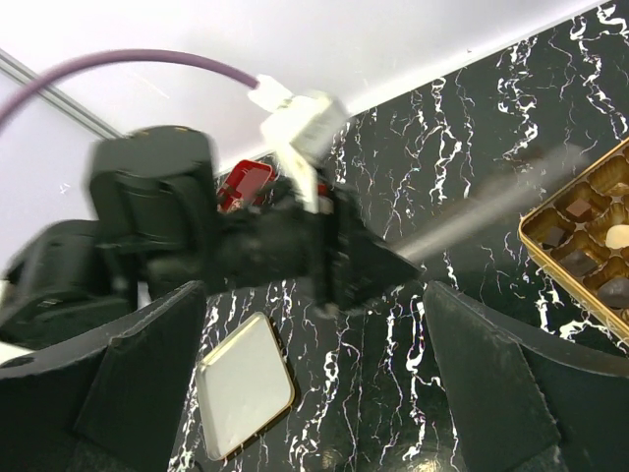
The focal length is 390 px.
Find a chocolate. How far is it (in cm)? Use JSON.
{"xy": [577, 263], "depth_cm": 40.7}
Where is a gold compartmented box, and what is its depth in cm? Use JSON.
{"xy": [564, 231], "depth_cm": 43.2}
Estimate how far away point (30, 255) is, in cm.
24.5
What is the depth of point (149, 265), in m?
0.241
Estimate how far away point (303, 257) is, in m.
0.276
